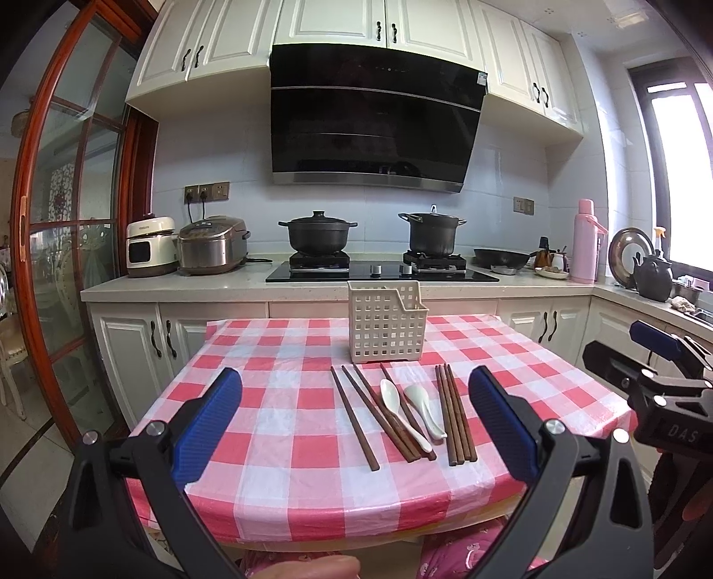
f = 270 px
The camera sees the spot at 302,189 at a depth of 48.9 in.
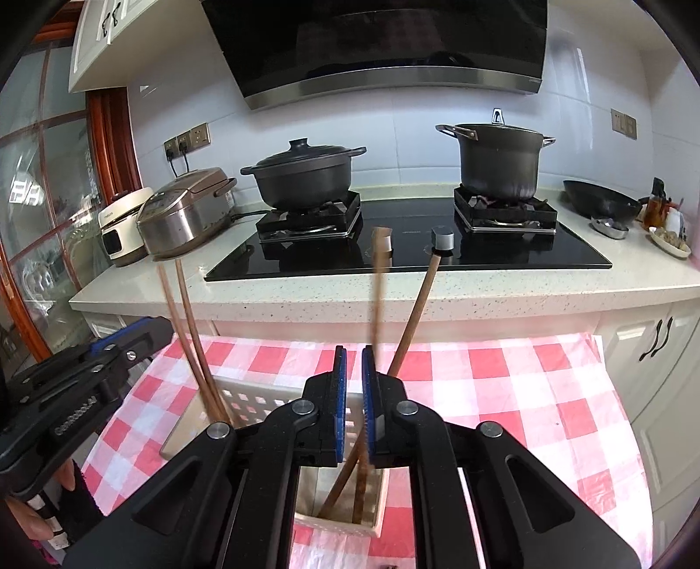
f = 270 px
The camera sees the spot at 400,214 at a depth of 25.2 in.
